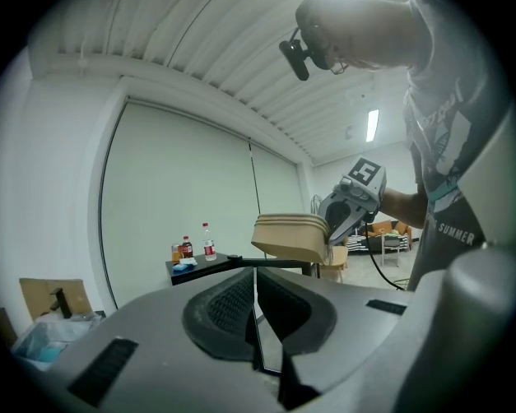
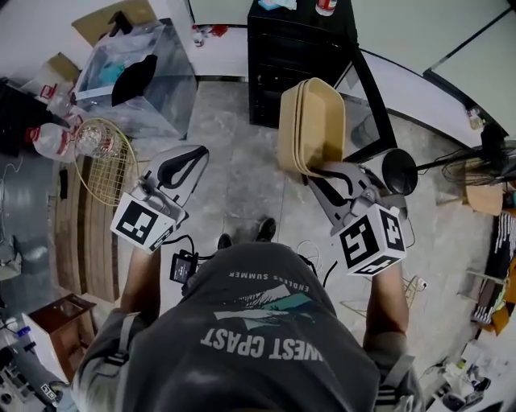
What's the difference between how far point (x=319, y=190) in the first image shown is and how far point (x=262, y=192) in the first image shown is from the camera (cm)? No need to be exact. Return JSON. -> {"value_cm": 156}
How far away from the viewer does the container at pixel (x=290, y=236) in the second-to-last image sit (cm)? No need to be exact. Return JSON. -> {"value_cm": 22}
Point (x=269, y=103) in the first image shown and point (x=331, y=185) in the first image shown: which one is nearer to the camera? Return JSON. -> {"value": "point (x=269, y=103) in the first image shown"}
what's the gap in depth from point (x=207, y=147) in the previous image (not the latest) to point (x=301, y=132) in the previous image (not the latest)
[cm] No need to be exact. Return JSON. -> {"value_cm": 103}
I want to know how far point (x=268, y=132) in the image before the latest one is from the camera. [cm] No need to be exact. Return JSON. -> {"value_cm": 203}
